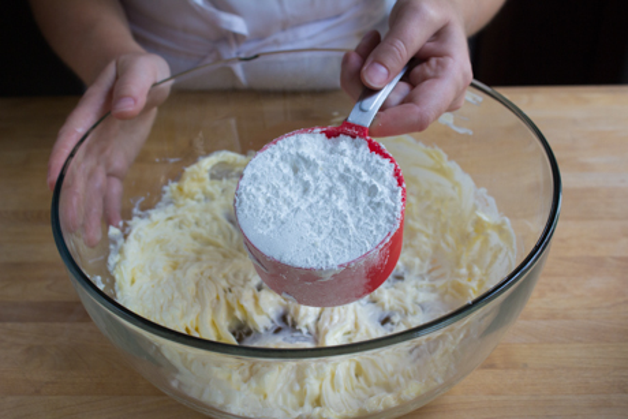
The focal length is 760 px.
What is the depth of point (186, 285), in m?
0.445
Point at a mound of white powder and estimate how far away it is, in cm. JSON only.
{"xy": [318, 199], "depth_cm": 37.7}
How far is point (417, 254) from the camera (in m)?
0.464
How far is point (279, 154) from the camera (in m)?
0.398
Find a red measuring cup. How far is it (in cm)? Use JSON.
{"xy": [348, 272], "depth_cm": 36.6}
